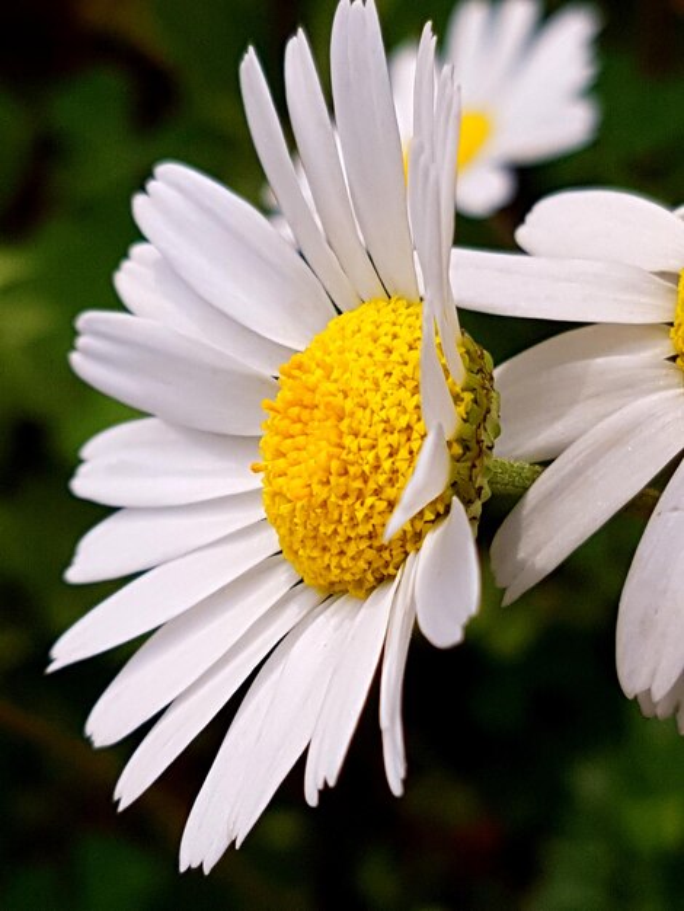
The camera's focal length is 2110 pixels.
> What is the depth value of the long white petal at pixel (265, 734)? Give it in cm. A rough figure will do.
Roughly 10 centimetres.
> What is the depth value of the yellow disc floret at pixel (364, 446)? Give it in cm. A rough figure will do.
Roughly 10 centimetres.
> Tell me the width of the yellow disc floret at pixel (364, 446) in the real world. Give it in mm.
Roughly 14 millimetres.
